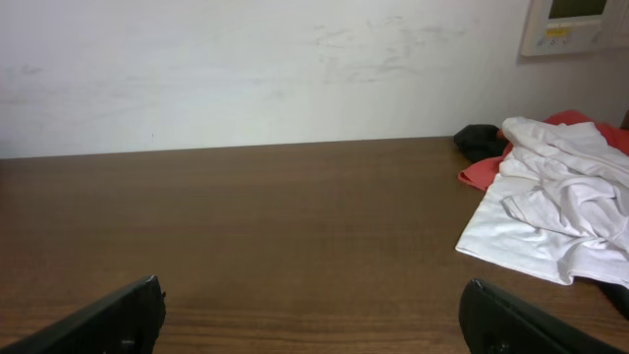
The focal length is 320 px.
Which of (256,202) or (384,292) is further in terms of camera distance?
(256,202)

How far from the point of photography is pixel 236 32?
551 millimetres

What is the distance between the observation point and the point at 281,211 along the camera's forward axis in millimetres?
435

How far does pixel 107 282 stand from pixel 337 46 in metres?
0.484

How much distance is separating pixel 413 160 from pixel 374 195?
0.129 metres

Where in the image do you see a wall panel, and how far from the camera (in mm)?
(575, 25), 512 mm

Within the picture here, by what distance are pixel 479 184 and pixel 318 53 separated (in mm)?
340

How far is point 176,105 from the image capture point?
0.615 m

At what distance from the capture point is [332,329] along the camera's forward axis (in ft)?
0.897

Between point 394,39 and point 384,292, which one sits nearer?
point 384,292

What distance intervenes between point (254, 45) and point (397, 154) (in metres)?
0.318

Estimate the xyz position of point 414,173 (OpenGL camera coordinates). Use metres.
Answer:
(0.160, 0.003, -0.499)

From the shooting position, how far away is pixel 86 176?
57.9 centimetres

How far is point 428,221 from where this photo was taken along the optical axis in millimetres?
391

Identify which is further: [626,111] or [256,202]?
[626,111]

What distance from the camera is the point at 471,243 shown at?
13.73 inches

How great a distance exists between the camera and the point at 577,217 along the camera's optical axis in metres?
0.333

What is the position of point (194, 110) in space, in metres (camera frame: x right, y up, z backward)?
(-0.228, 0.127, -0.619)
